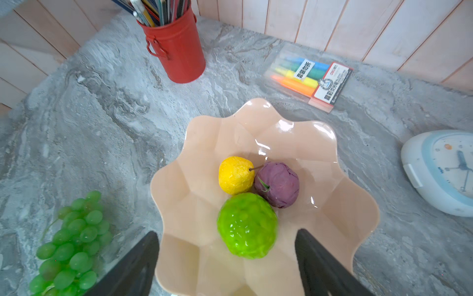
Prompt: Is the bumpy lime-green ball seen at (247, 221) on the left-hand side of the gripper?
A) No B) Yes
Response: A)

Prompt: The bumpy lime-green ball seen at (247, 221) is the destination. Which way should the fruit bowl seen at (334, 209) be pushed: left or right?
A) left B) right
Response: A)

Prompt: Does forward motion of 4in put the gripper's fingertips on the far side of the point level with the fruit bowl seen at (334, 209)?
A) Yes B) No
Response: A)

Prompt: Going by the picture alone, is the bumpy lime-green ball seen at (247, 221) up or down from the yellow ball seen at (235, 175)? Select one.
A) down B) up
Response: A)

Prompt: Look at the fruit bowl seen at (334, 209): is the yellow ball seen at (235, 175) to its left or its right in the photo?
A) left B) right
Response: A)

